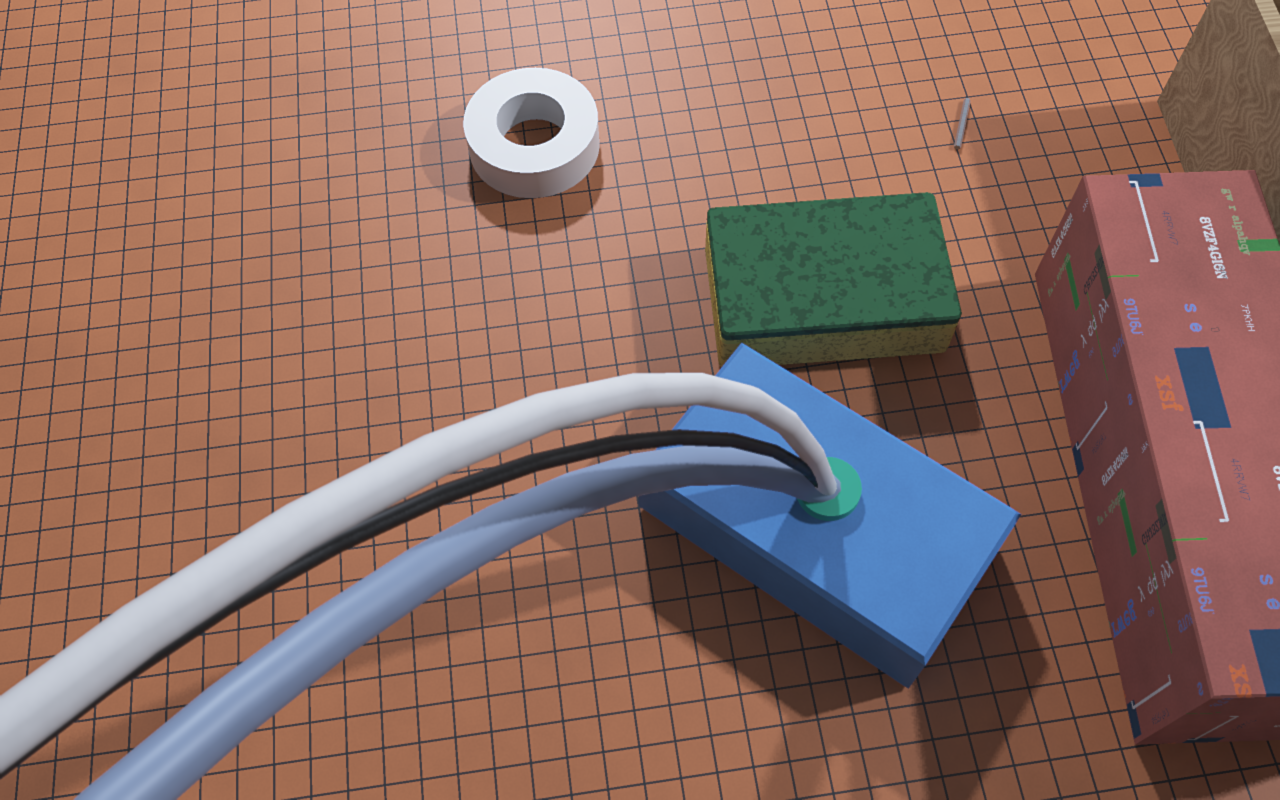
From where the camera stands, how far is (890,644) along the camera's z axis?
1.414ft

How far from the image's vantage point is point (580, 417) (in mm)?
244

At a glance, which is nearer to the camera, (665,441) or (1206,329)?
(665,441)

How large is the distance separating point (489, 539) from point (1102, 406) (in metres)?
0.264

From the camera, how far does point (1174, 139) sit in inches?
22.49

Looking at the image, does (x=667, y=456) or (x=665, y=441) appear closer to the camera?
(x=665, y=441)

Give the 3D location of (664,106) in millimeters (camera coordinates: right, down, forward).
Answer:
(12, -143, 589)

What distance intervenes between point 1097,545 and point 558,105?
1.009 feet

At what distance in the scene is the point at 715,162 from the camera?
573 millimetres

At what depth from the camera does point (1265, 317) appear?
445 mm

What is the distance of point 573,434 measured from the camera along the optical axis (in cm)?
50.8

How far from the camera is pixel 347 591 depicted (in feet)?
0.944

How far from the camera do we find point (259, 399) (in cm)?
51.9

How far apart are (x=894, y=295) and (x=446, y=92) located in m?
0.247

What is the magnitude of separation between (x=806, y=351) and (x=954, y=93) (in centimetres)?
17.2

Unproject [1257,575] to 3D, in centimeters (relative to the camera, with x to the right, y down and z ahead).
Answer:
(20.4, 5.8, 40.0)

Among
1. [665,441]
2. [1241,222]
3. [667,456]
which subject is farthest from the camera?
[1241,222]

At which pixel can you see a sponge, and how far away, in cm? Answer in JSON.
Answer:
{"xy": [831, 279], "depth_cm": 50.5}
